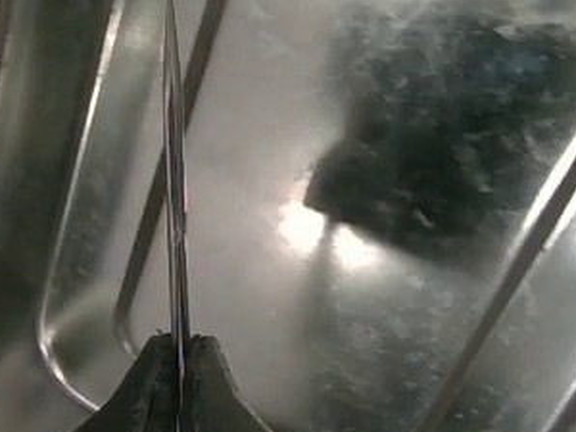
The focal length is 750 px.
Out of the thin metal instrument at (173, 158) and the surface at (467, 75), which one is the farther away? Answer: the thin metal instrument at (173, 158)
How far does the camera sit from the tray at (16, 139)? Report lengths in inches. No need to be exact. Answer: around 7 inches
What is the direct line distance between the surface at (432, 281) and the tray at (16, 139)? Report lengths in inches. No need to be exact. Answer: around 4 inches
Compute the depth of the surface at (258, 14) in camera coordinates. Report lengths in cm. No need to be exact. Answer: around 18 centimeters
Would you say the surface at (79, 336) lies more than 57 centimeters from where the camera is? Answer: no
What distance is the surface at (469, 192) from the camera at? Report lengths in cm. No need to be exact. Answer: around 18 centimeters
